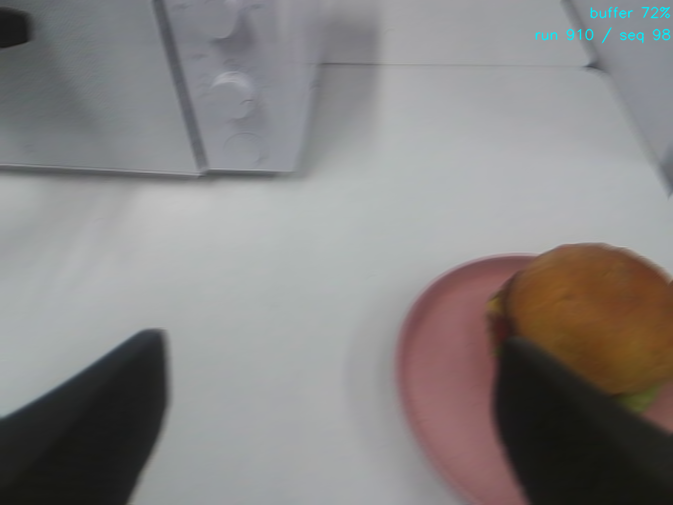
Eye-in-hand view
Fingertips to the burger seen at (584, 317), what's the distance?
Roughly 22.6 centimetres

